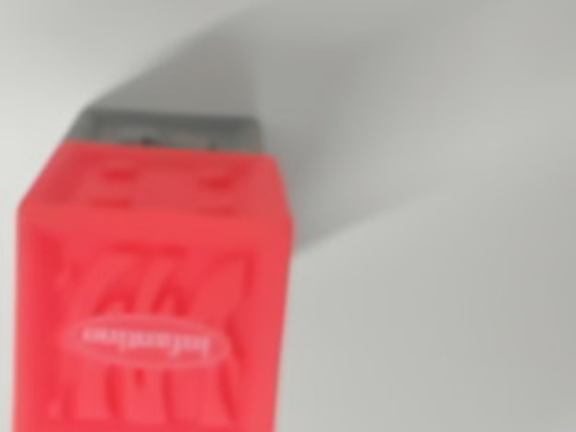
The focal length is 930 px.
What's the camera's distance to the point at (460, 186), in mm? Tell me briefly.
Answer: I'd estimate 294 millimetres.
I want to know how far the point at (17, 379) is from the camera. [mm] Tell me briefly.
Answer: Roughly 187 millimetres from the viewpoint.
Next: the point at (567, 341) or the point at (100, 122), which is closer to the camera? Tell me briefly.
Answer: Closer: the point at (100, 122)
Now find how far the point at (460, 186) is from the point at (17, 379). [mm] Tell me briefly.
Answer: About 158 millimetres apart.
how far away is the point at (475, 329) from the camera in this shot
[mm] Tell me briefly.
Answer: Maybe 309 millimetres.
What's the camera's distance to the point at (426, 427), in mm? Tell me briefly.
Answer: Around 320 millimetres.
